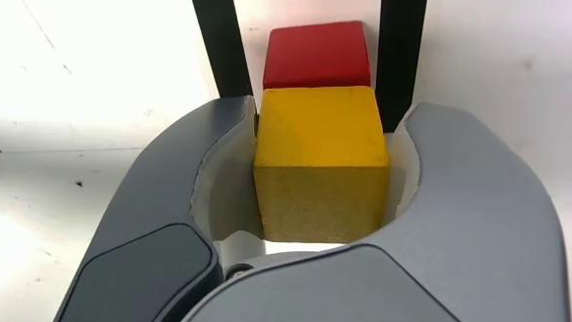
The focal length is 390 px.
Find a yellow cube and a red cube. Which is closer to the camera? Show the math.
Yellow cube: at (321, 167), depth ≈ 10.8 cm
Red cube: at (312, 56), depth ≈ 15.0 cm
Comparison: 10.8 < 15.0
Closer to the camera: yellow cube
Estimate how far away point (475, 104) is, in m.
0.190
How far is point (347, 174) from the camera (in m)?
0.108
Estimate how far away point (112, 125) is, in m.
0.227
